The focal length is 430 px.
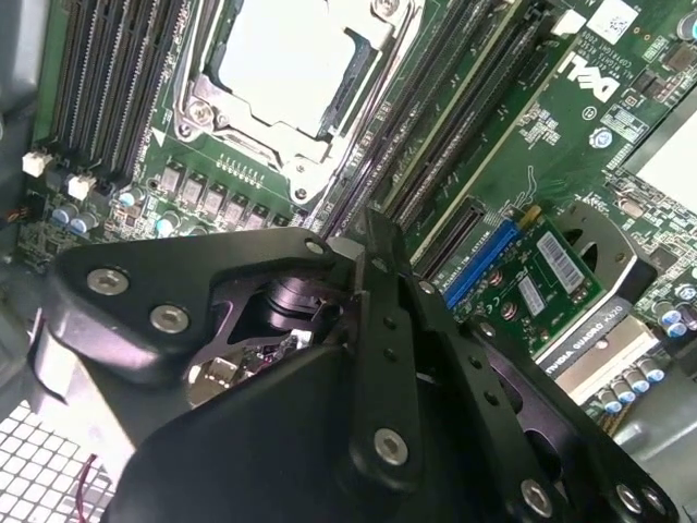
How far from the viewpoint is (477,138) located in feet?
0.553

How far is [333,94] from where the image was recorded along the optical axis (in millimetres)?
166

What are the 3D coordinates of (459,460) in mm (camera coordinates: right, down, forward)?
(20, 36, 77)

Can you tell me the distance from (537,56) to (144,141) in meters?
0.161

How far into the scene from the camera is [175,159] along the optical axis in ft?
0.627

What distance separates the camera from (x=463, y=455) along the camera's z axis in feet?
0.256

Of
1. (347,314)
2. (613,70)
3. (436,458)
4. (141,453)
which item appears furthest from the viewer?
(613,70)

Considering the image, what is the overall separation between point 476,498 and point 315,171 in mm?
142

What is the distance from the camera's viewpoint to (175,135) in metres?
0.186

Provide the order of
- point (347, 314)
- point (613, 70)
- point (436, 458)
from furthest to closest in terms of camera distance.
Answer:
1. point (613, 70)
2. point (347, 314)
3. point (436, 458)

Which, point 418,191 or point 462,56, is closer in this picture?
point 462,56

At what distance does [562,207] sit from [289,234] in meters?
0.128

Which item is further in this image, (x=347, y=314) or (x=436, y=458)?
(x=347, y=314)

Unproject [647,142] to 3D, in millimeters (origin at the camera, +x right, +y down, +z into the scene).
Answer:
(117, -45, 166)

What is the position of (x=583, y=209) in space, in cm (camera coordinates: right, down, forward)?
(8.4, -1.7, 15.3)

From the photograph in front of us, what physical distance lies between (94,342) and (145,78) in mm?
143

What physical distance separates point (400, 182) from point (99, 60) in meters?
0.131

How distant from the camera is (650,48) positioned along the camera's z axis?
15.3cm

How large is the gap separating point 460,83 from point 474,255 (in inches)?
3.03

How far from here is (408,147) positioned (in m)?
0.177

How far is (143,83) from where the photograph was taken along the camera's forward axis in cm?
17.5

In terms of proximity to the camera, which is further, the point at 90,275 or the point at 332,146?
the point at 332,146

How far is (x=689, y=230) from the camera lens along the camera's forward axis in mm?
184
